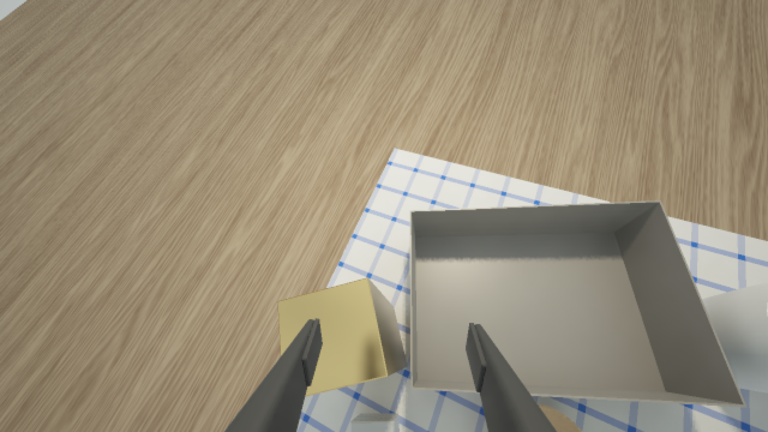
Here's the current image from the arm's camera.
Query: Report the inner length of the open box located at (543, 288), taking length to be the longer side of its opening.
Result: 23.8 cm
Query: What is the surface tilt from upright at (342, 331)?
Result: 90°
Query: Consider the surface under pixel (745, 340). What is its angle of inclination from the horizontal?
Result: 88°
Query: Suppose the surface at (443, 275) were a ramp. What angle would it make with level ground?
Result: 0°
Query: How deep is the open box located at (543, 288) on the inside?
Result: 7.9 cm
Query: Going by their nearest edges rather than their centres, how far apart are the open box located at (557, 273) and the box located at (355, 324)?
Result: 0.9 cm
